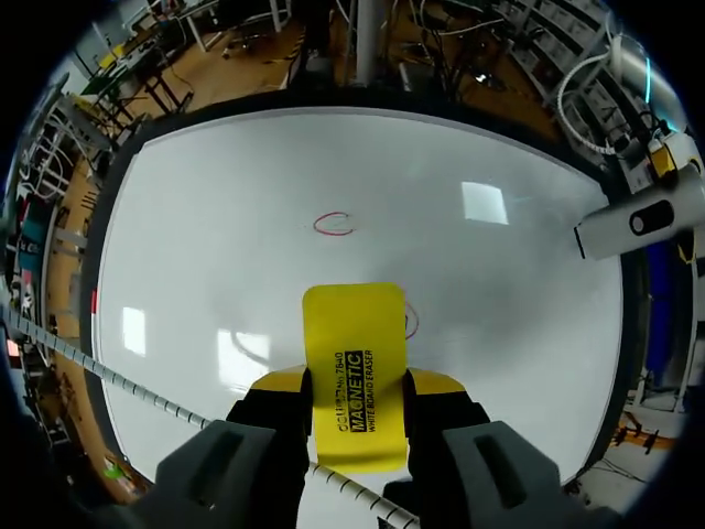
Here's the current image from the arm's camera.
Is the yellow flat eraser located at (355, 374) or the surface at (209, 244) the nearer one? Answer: yellow flat eraser located at (355, 374)
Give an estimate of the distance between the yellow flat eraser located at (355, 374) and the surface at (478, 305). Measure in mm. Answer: 151
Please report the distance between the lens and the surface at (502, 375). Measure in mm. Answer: 185
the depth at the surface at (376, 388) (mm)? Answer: 98
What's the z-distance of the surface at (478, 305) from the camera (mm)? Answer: 197
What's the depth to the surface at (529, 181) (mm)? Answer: 223
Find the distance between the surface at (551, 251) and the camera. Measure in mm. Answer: 208
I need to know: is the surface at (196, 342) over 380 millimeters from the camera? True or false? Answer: False.
